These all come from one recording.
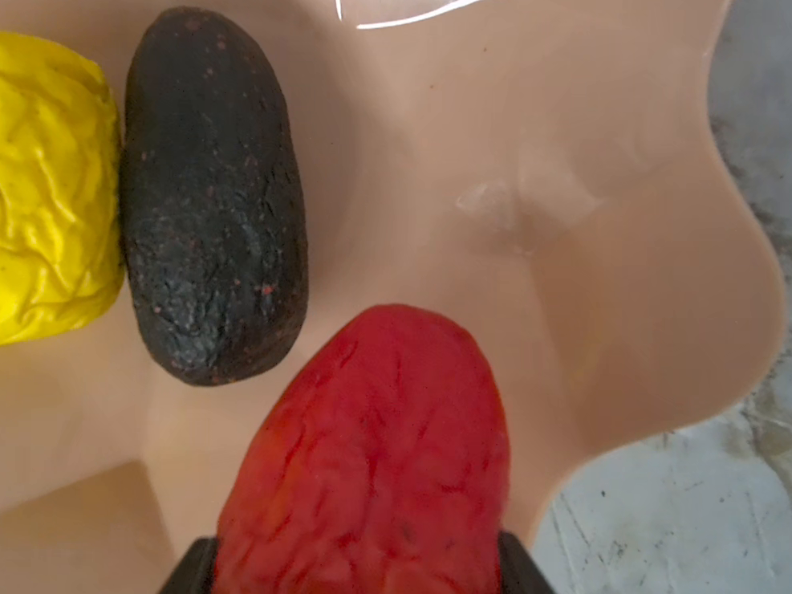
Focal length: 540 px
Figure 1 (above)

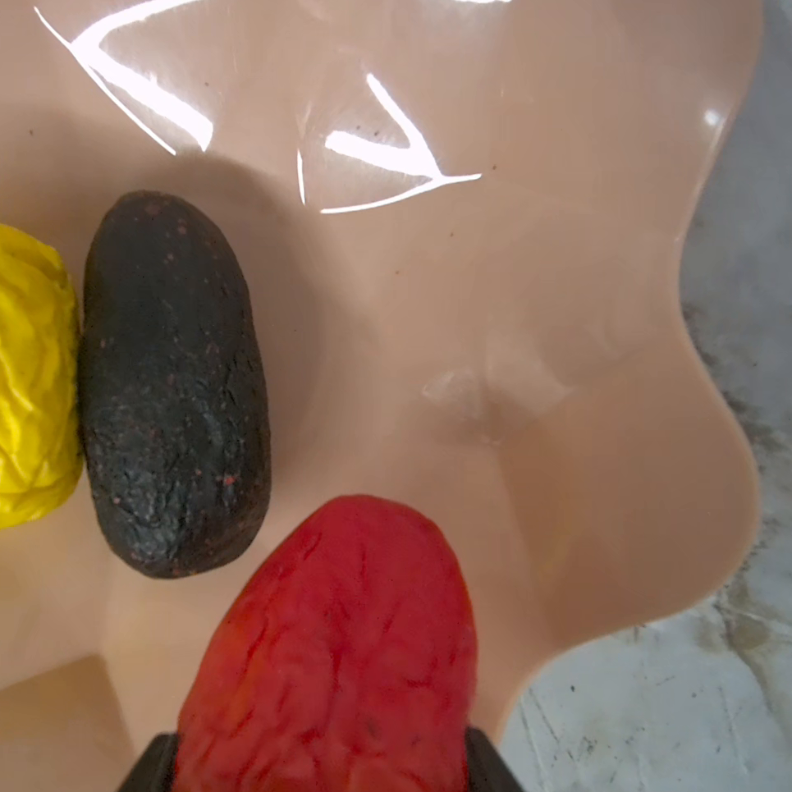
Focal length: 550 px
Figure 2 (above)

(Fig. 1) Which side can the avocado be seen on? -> left
